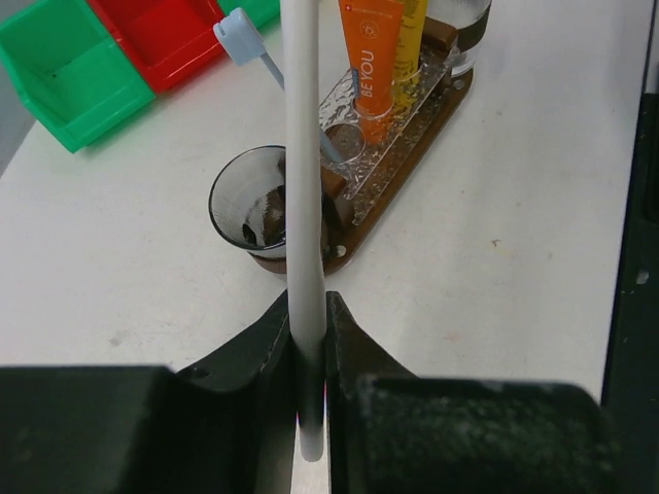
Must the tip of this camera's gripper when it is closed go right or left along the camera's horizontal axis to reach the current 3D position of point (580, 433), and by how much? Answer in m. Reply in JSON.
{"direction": "right", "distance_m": 0.024}

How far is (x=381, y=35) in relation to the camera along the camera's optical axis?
27.8 cm

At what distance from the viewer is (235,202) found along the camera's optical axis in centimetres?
31.1

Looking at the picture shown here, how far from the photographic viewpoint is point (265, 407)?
0.228 ft

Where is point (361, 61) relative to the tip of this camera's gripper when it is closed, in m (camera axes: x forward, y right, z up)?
(0.151, 0.031, 0.159)

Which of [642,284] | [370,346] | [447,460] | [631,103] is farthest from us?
[631,103]

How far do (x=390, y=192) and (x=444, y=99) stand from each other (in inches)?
4.49

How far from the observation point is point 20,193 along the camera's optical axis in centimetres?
49.5

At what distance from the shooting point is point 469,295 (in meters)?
0.374

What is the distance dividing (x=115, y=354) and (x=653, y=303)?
505mm

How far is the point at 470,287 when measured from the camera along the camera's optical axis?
0.376m

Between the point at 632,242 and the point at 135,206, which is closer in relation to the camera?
the point at 632,242

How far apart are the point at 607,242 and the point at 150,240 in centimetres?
45.9

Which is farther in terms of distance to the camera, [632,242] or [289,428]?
[632,242]

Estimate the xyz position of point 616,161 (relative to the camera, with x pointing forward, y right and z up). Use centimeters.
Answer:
(39.4, 28.5, 8.9)

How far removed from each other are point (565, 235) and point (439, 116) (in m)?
0.167

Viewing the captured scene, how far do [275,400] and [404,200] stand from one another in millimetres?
354

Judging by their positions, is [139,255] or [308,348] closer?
[308,348]

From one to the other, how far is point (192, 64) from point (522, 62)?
38.2cm

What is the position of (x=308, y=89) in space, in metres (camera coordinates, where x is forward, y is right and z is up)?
(0.086, -0.004, 0.035)

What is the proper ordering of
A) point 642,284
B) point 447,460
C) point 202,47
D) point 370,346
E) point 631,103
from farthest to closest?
point 202,47 > point 631,103 > point 642,284 > point 370,346 > point 447,460

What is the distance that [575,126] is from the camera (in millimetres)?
413

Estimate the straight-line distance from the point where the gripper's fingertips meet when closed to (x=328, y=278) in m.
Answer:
0.250

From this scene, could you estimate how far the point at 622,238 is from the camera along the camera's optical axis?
0.375 meters

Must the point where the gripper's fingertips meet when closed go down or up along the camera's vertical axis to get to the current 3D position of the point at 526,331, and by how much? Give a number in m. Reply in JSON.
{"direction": "down", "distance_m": 0.054}

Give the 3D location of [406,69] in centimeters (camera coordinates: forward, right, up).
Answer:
(34.2, 6.7, 15.5)

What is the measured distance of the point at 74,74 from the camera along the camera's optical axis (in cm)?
54.4
